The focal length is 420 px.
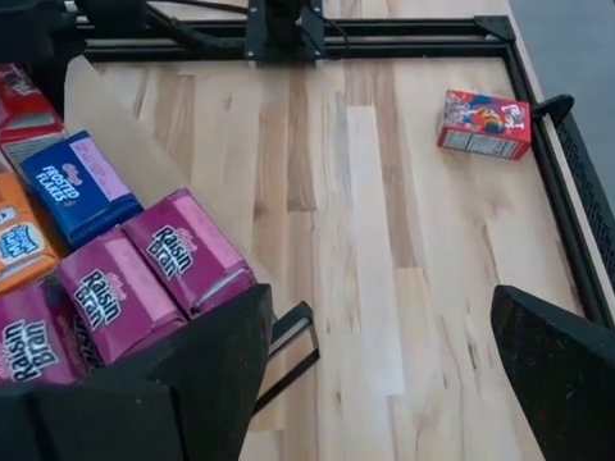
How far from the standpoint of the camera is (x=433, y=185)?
0.568 m

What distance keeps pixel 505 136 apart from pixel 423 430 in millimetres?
393

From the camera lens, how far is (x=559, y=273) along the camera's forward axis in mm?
496

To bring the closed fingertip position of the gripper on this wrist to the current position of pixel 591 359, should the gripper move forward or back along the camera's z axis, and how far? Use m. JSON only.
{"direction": "back", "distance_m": 0.040}

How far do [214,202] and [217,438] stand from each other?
0.509 meters

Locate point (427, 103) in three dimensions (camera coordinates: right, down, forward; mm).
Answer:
(189, -201, 640)

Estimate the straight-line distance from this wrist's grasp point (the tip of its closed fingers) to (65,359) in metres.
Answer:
0.175

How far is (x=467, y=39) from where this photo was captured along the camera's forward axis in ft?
2.231

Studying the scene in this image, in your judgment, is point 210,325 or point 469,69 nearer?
point 210,325

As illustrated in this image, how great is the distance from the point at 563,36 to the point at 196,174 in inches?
87.86

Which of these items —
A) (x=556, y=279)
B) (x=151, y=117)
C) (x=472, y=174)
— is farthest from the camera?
(x=151, y=117)

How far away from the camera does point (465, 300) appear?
489 mm

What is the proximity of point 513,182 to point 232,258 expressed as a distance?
1.573ft

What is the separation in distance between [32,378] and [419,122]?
565 millimetres

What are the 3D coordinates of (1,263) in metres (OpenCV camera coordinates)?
(-0.160, 0.017, 0.233)

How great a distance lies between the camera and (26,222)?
0.245 meters

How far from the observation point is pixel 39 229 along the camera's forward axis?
245 mm

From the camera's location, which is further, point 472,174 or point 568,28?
point 568,28

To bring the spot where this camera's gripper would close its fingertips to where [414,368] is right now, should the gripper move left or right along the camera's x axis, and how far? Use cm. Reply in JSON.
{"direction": "right", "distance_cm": 9.9}

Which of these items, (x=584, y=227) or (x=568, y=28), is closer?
(x=584, y=227)

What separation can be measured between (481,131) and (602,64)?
1.933 meters

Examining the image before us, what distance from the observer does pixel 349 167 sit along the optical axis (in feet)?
1.932

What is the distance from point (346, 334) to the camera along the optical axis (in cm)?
47.7

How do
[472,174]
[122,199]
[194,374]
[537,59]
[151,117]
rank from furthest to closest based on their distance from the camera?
[537,59]
[151,117]
[472,174]
[122,199]
[194,374]

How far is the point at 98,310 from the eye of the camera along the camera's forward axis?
21.7 cm

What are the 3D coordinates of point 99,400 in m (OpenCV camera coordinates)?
(-0.022, 0.018, 0.047)

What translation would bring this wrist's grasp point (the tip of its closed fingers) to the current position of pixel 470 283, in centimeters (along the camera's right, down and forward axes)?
(18.2, 4.6, 39.1)
